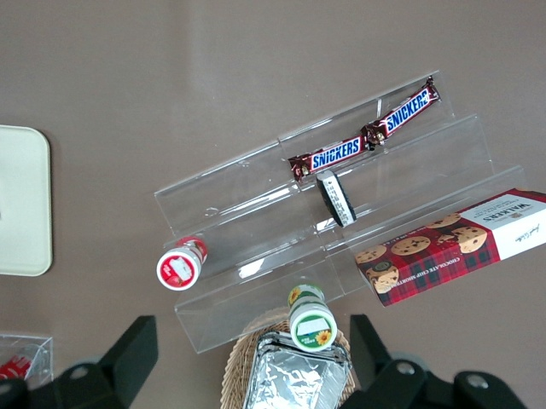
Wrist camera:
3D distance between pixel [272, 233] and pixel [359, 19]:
37.5cm
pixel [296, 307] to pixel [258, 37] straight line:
42.0cm
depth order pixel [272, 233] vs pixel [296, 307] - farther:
Pixel [272, 233]
